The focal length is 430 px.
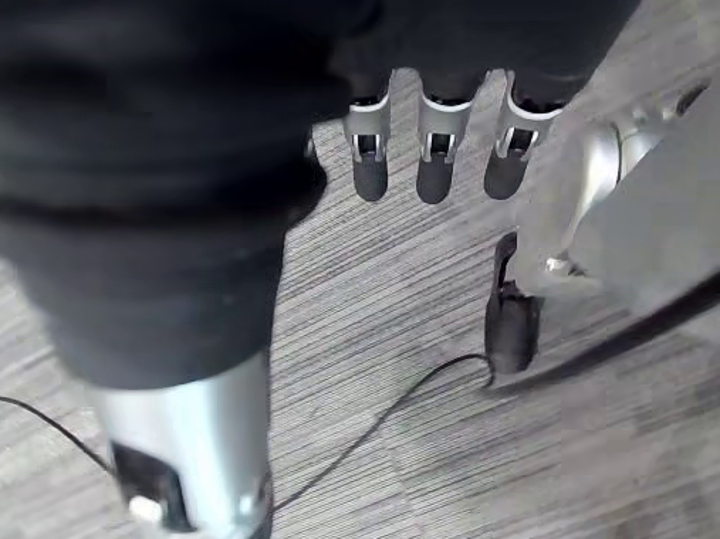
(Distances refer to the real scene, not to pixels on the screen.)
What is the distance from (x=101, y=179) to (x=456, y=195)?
0.599 meters

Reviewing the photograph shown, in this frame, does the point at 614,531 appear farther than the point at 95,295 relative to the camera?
Yes

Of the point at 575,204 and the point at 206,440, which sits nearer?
the point at 206,440

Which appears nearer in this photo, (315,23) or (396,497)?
(315,23)

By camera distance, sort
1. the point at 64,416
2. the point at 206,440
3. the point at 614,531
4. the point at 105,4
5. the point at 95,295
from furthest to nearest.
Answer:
1. the point at 64,416
2. the point at 614,531
3. the point at 206,440
4. the point at 95,295
5. the point at 105,4

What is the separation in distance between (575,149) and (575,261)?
78 millimetres

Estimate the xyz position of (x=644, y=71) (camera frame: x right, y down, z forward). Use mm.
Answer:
(372, -259, 565)

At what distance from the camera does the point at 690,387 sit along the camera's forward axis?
53.7 cm

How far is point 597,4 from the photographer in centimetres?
7.0

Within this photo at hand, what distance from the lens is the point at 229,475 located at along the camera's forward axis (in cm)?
9.9

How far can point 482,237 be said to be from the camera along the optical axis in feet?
2.004

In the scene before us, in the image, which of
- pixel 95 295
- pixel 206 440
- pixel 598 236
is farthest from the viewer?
pixel 598 236

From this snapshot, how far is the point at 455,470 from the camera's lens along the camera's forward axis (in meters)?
0.612

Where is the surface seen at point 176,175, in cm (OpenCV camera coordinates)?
(-2.4, -1.3, 5.9)

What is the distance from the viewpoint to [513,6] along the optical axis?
0.222ft

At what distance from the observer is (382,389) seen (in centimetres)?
64.3

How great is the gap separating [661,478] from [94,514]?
91.1cm

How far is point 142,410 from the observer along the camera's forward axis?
8.7 cm

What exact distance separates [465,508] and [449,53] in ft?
2.204

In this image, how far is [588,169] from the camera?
0.277m

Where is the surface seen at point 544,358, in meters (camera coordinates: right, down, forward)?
(0.256, 0.123, 0.585)

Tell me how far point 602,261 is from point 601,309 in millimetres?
385

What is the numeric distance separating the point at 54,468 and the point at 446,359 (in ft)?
2.429
